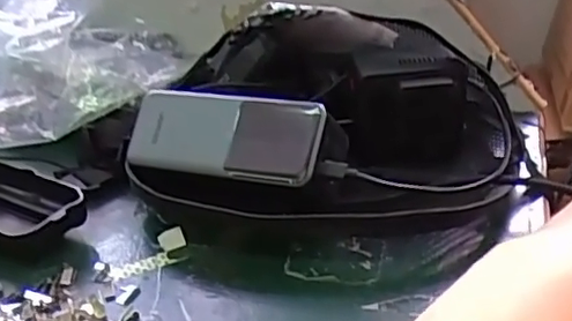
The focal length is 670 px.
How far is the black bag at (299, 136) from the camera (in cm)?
44.5
